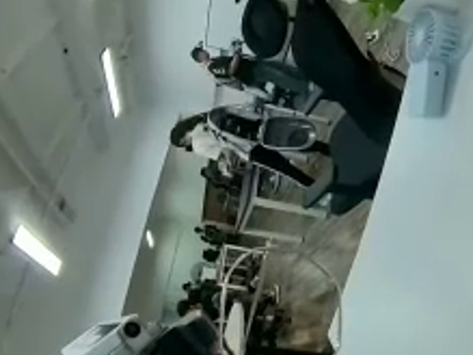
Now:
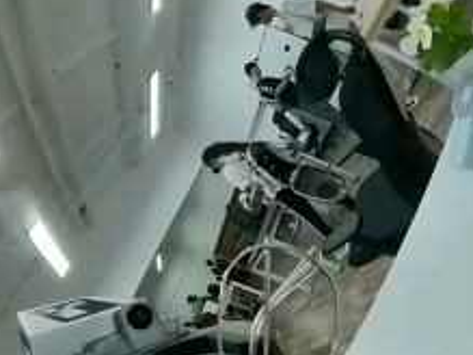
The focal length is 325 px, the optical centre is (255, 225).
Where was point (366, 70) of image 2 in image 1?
[317, 14]
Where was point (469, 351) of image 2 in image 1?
[447, 310]
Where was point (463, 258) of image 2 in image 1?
[433, 210]
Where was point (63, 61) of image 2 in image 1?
[9, 59]
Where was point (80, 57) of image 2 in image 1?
[26, 51]
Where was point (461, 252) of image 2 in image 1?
[431, 203]
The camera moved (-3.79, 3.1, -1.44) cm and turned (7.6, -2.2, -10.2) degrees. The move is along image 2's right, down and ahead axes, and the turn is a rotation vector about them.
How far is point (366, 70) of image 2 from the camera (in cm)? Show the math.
Match in image 1: (317, 14)
Lens distortion: too large to triangulate
Depth: about 94.5 cm
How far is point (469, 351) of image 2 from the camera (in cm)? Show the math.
Match in image 1: (447, 310)
Lens distortion: too large to triangulate
Depth: about 31.0 cm
